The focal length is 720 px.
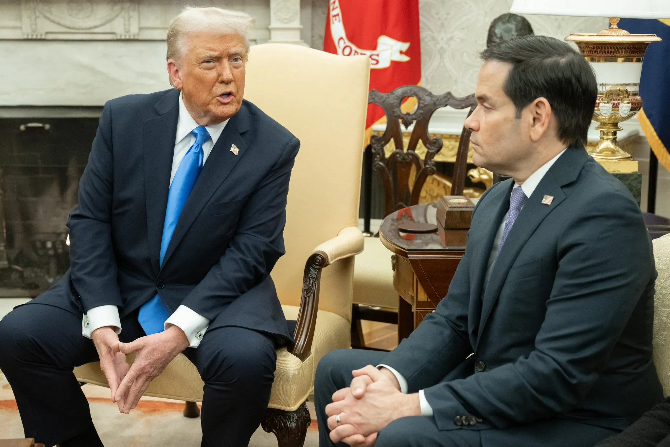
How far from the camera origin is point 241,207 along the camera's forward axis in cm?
201

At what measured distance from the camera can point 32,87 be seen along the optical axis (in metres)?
4.09

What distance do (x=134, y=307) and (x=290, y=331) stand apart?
0.43m

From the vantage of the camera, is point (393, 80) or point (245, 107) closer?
point (245, 107)

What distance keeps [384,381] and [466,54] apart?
3.07m

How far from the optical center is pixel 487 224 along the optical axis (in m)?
1.57

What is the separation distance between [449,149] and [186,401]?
6.93ft

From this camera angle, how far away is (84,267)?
6.43 feet

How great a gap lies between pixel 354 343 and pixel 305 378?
41.5 inches

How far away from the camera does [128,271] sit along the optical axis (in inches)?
80.8

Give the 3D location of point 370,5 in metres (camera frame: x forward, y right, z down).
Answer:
(3.83, 0.19, -1.16)

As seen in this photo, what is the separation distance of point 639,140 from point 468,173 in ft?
3.73

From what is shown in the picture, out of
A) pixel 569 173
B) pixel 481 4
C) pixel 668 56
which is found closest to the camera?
pixel 569 173

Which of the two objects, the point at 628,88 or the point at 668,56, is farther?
the point at 668,56

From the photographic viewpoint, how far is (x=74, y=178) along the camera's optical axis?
13.6ft

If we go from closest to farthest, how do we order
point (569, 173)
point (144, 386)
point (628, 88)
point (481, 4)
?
point (569, 173)
point (144, 386)
point (628, 88)
point (481, 4)

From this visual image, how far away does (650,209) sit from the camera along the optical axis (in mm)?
3680

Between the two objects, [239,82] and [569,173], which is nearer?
[569,173]

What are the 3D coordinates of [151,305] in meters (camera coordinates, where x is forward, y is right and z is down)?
(2.00, -0.51, 0.23)

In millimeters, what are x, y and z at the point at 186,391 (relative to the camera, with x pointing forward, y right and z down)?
(1897, -393, 443)

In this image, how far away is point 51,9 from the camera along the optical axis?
158 inches

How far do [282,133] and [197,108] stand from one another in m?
0.25

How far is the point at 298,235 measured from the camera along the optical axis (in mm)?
2357
